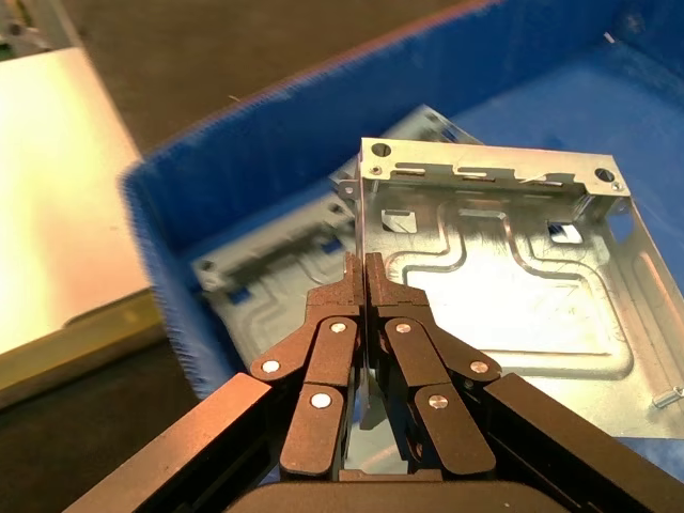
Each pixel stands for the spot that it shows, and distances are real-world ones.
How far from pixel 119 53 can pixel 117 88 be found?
0.059 meters

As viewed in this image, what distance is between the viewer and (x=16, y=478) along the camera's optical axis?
0.417 m

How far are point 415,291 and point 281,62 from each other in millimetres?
444

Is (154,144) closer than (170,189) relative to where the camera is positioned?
No

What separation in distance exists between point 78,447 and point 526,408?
1.570 feet

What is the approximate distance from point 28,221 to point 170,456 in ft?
2.274

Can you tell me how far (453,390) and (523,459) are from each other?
0.059 feet

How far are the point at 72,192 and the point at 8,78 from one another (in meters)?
0.307

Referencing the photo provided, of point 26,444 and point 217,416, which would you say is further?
point 26,444

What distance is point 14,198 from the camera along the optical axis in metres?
0.650

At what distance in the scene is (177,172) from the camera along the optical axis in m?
0.273

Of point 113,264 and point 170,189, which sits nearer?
point 170,189

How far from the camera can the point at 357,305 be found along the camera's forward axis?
0.429ft

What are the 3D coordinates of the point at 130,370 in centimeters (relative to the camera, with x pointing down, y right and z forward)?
(12.0, -22.3, 48.4)

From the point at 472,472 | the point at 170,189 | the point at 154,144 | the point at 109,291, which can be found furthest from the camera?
the point at 109,291

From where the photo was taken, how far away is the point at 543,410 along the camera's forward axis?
88 millimetres

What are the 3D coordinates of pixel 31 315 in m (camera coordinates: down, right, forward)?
(0.073, -0.379, 0.556)

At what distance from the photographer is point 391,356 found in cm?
10.8

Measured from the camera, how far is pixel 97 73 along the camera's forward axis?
47.3 cm

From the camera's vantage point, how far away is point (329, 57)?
1.711 feet

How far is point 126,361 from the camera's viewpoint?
0.489 m

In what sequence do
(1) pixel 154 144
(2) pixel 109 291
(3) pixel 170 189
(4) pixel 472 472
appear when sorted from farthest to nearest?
1. (2) pixel 109 291
2. (1) pixel 154 144
3. (3) pixel 170 189
4. (4) pixel 472 472

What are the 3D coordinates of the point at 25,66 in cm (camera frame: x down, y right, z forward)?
(-33.5, -55.9, 80.6)
